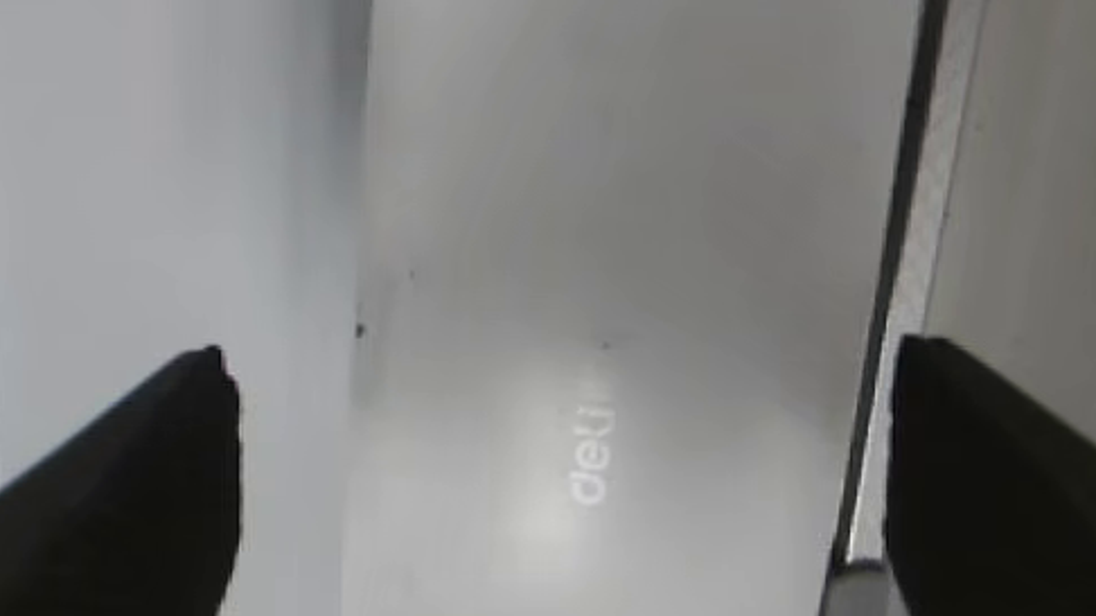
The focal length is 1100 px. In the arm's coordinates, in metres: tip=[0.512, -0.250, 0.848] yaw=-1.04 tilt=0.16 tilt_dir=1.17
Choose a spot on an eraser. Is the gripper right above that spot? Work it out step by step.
Eraser: pixel (621, 339)
Going straight down, the gripper lands at: (569, 342)
Error right in the image ≈ 0.006 m
Error up in the image ≈ 0.000 m
Image right, in the arm's axes = (cos(yaw), sin(yaw)) = (cos(-1.04), sin(-1.04)) = (0.506, -0.862)
Image up, in the arm's axes = (-sin(yaw), cos(yaw)) = (0.862, 0.506)
Move = error right × image right + error up × image up = 0.006 × (0.506, -0.862) + 0.000 × (0.862, 0.506) = (0.003, -0.005) m
Target = tip + move = (0.512, -0.250) + (0.003, -0.005) = (0.515, -0.255) m
Length of the move = √(0.003² + (-0.005)²) = 0.006 m
Lined up (within 0.02 m)? 0.006 < 0.02, so yes
